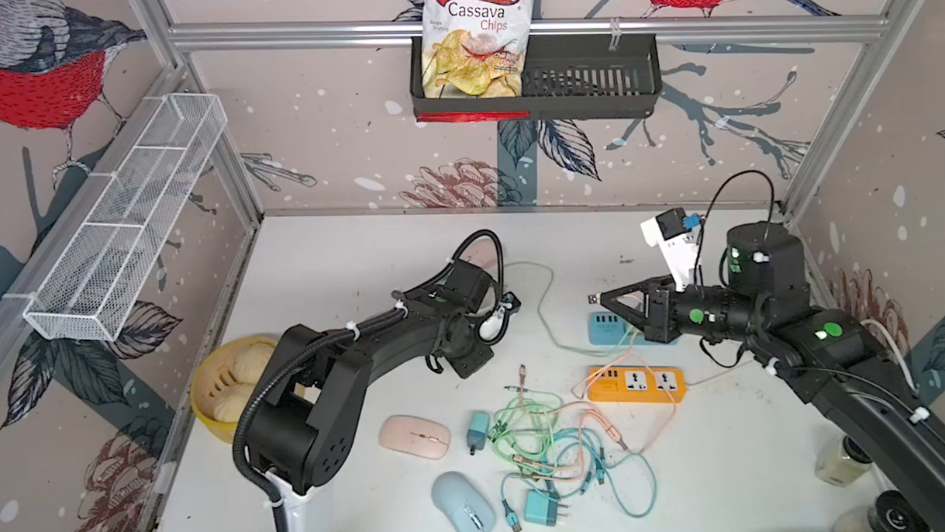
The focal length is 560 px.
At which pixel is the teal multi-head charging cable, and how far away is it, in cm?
(550, 475), 85.5 cm
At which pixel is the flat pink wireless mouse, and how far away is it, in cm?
(403, 433), 89.7 cm
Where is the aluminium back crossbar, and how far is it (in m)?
(532, 27), 0.888 m
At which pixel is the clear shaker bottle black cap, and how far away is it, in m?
(843, 463), 0.812 m
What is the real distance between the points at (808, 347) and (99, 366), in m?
0.906
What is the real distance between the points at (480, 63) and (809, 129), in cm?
69.9
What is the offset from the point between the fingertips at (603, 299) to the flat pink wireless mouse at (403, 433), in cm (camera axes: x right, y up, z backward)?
-28.2, -22.7, -18.7
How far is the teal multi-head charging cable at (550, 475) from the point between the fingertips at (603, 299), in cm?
31.8
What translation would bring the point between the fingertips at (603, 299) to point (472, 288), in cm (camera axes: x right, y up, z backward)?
-16.8, 1.0, -8.9
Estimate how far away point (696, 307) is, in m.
0.616
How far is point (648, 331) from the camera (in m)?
0.631
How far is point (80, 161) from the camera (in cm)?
78.6
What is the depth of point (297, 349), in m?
0.534
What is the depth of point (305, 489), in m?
0.519
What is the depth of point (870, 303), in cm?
102.3
